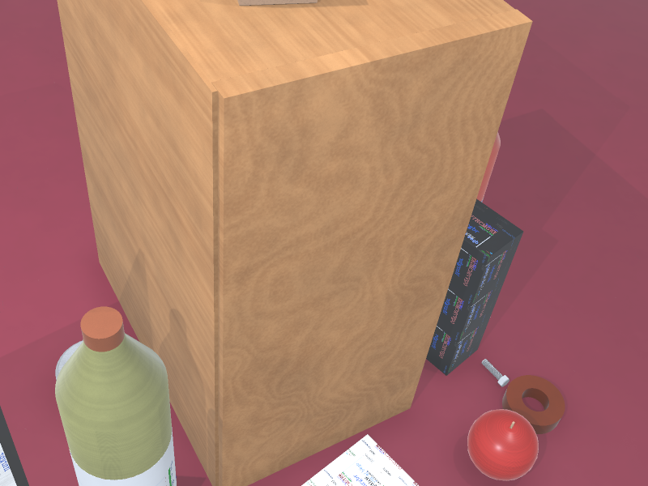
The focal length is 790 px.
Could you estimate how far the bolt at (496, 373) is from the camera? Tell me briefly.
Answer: Close to 955 millimeters.
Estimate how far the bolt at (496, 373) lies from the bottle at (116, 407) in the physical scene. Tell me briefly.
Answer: Best guess: 511 millimeters.
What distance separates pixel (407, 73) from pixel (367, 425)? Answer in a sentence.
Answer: I'd say 482 millimeters.
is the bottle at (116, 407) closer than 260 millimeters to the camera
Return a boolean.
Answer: False
